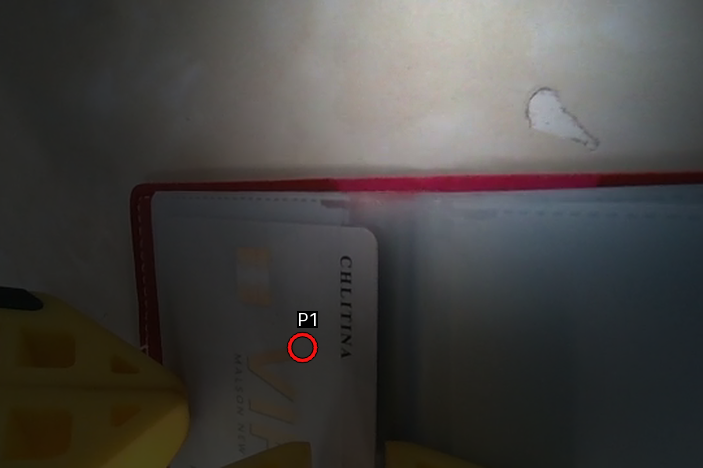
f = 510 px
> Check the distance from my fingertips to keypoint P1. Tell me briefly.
About 0.9 inches.
